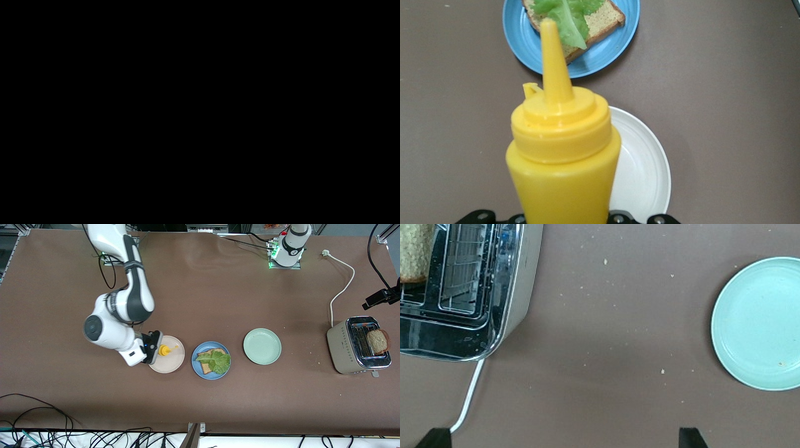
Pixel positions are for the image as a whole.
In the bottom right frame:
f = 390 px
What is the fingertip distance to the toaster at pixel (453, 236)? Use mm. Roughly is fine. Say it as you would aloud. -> two hundred ninety millimetres
